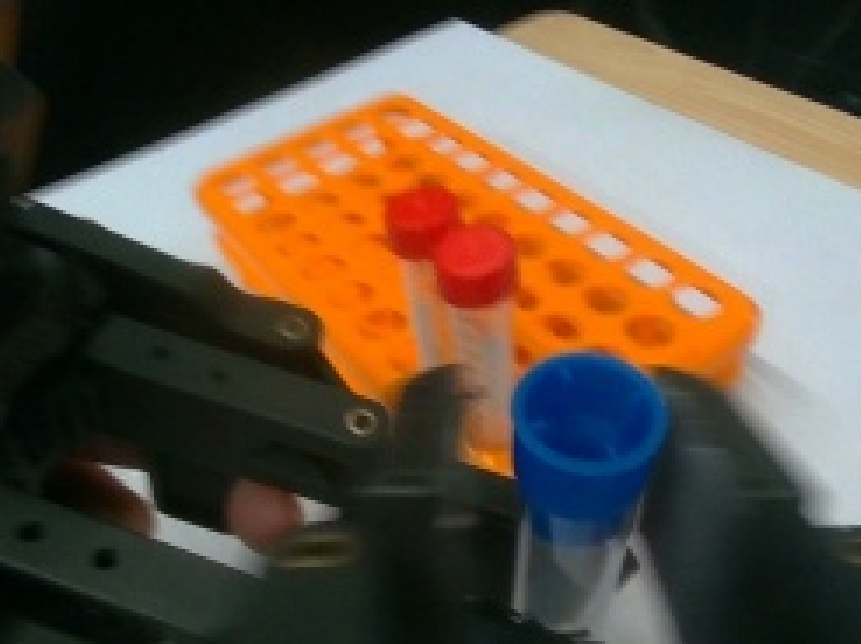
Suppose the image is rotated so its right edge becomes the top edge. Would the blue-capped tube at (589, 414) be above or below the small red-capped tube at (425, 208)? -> above
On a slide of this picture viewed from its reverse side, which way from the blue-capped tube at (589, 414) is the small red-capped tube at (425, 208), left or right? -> right
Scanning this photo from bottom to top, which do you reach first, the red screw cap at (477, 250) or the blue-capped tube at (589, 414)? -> the blue-capped tube
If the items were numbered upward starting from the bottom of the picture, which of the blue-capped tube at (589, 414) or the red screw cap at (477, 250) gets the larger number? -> the red screw cap
